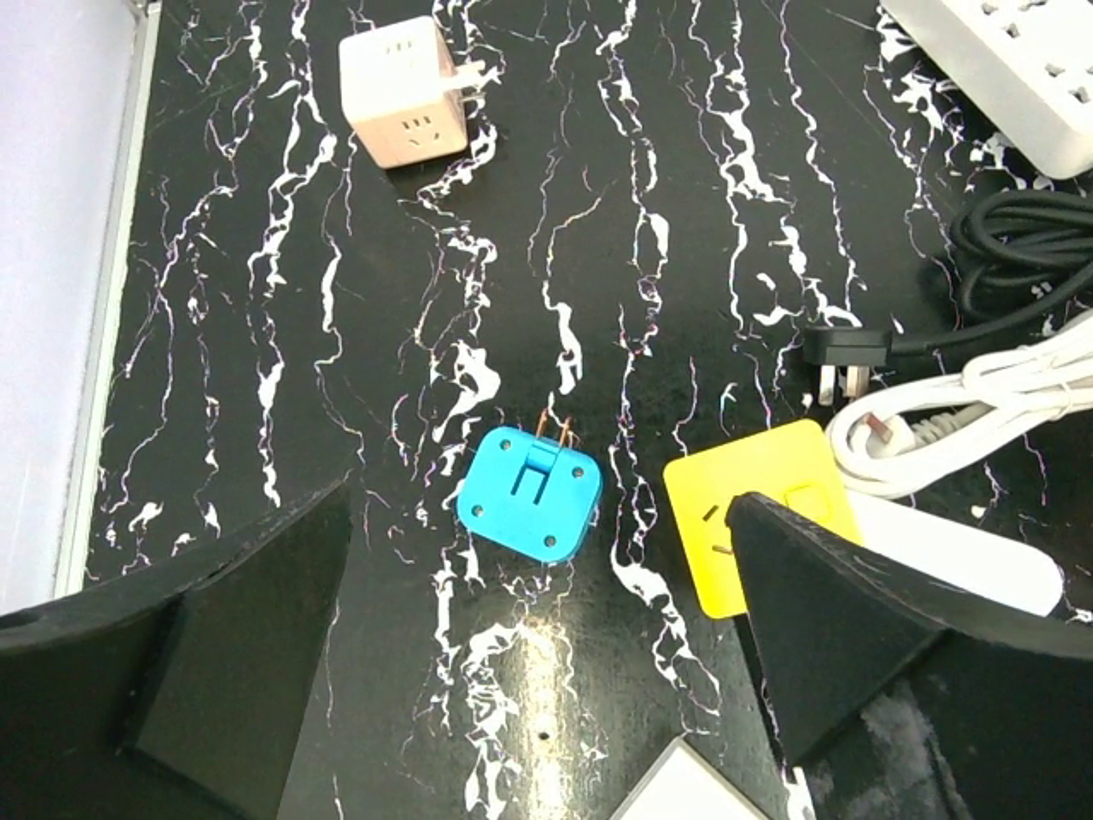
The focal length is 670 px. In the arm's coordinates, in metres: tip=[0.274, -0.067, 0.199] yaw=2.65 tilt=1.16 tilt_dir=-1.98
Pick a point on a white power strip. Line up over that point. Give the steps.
White power strip: at (1018, 55)
Going straight down, the gripper lands at: (611, 564)
Offset right in the picture ≈ 0.202 m
Offset up in the picture ≈ 0.234 m
Picture right, in the arm's axes = (cos(yaw), sin(yaw)) = (cos(2.65), sin(2.65)) = (-0.882, 0.472)
Picture up, in the arm's axes = (-sin(yaw), cos(yaw)) = (-0.472, -0.882)
Move = offset right × picture right + offset up × picture up = 0.202 × (-0.882, 0.472) + 0.234 × (-0.472, -0.882) = (-0.289, -0.111) m
Target = tip + move = (0.274, -0.067) + (-0.289, -0.111) = (-0.015, -0.178) m
Length of the move = √((-0.289)² + (-0.111)²) = 0.310 m
Lined up to begin with (within 0.02 m)? 0.310 ≥ 0.02, so no
